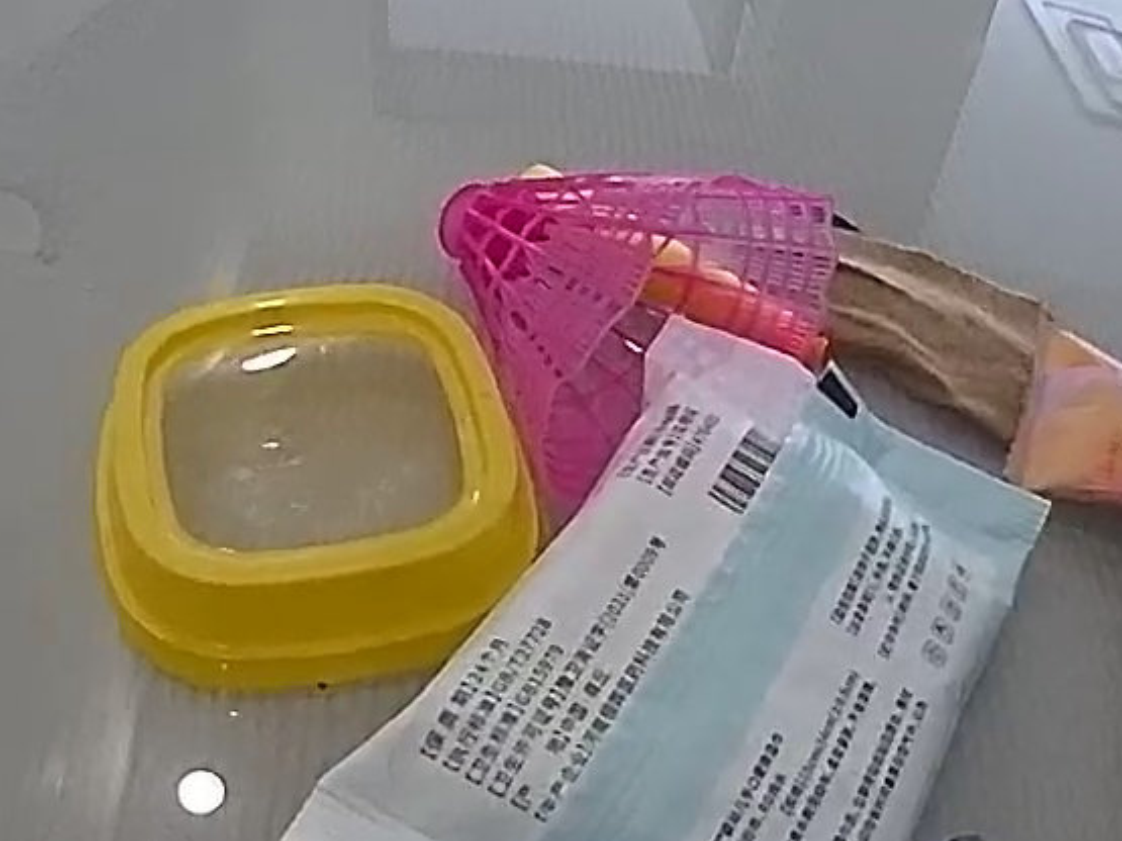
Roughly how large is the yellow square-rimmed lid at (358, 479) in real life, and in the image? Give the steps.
True size ~ 6.4 cm
Opposite edges: (95, 523), (518, 453)
Size in the image = sqrt((518 - 95)**2 + (523 - 453)**2) = 429 px
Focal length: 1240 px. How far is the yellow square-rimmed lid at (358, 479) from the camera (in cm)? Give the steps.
Distance = focal length * true size / size in the image = 1240 * 6.4 / 429 = 18.5 cm
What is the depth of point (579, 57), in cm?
30.3
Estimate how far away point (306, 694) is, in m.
0.183
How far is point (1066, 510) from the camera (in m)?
0.214
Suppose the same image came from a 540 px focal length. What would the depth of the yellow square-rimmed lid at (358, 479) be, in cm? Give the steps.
Distance = focal length * true size / size in the image = 540 * 6.4 / 429 = 8.1 cm
